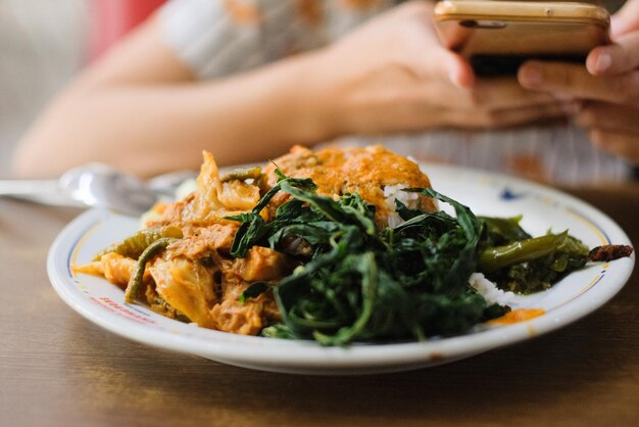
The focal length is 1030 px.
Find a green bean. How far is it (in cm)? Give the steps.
Position in the image: (140, 241)
Opposite edges: (93, 258), (179, 228)
Size in the image = √((179 − 93)² + (258 − 228)²) = 91 px
Physical size ≈ 3.9 cm
Depth = focal length × physical size / size in the image = 1030 × 3.9 / 91 = 44.1 cm
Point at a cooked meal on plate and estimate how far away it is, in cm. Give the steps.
Position in the image: (334, 252)
Opposite edges: (81, 265), (628, 252)
Size in the image = √((628 − 81)² + (265 − 252)²) = 547 px
Physical size ≈ 22.1 cm
Depth = focal length × physical size / size in the image = 1030 × 22.1 / 547 = 41.6 cm
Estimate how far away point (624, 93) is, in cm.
53.4
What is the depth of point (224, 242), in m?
0.418
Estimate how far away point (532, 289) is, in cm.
43.6
